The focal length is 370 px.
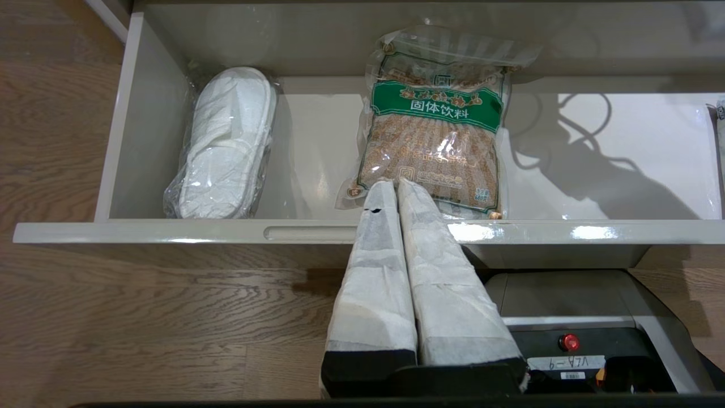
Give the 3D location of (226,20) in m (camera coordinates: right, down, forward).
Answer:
(-0.171, -0.238, 0.465)

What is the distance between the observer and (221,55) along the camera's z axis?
53.9 cm

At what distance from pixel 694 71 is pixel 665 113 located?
7.8 cm

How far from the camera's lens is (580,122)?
0.57 metres

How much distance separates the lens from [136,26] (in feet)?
1.44

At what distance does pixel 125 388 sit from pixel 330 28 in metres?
0.89

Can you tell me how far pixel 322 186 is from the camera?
1.802ft

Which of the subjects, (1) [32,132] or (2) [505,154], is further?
(1) [32,132]

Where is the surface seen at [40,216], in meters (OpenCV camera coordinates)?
(-0.830, 0.018, 0.951)

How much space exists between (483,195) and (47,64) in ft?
4.19

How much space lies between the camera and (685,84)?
1.915ft

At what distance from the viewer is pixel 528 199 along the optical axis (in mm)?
544

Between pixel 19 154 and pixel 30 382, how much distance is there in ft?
1.93

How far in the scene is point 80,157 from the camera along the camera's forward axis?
0.99 metres

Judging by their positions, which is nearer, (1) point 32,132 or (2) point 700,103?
(2) point 700,103

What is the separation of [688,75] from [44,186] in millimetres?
1421

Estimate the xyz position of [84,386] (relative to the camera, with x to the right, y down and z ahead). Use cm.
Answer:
(-63.5, 40.4, 84.1)

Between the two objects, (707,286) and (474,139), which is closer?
(474,139)

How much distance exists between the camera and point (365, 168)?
512 millimetres

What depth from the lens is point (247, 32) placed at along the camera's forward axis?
0.49m

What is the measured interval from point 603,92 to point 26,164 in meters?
1.35
